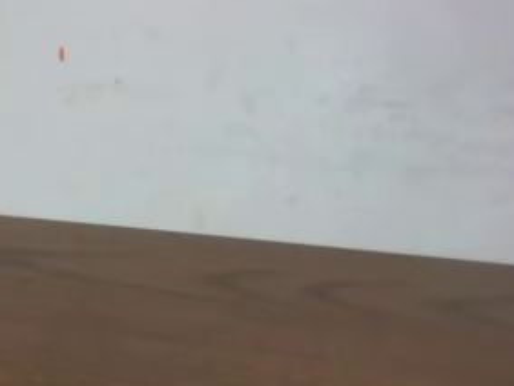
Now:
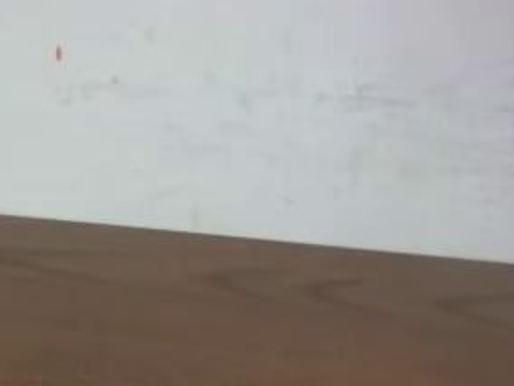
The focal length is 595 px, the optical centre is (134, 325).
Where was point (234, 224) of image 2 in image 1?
[235, 226]
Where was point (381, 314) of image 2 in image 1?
[383, 315]
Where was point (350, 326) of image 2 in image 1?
[352, 328]
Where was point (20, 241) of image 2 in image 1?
[22, 242]
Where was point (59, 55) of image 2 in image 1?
[62, 56]
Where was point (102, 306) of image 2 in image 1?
[104, 307]
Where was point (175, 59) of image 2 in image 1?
[177, 60]
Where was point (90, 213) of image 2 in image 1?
[91, 215]
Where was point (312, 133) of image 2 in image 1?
[314, 135]
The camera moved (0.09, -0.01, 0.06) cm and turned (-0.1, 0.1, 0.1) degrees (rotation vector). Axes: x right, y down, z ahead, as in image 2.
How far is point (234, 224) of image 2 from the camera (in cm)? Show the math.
In image 1: (235, 226)
Lens distortion: small
Corrected for the turn = (235, 226) rotated by (0.1, -0.1, -0.1) degrees = (234, 225)
Parallax in y = 225 - 224 = 1 px, too small to triangulate
Depth ≈ 60.3 cm
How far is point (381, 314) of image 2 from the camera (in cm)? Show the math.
In image 1: (383, 315)
Lens distortion: small
Corrected for the turn = (383, 315) rotated by (0.1, -0.1, -0.1) degrees = (382, 314)
Parallax in x = 382 - 381 = 1 px, too small to triangulate
Depth ≈ 48.6 cm
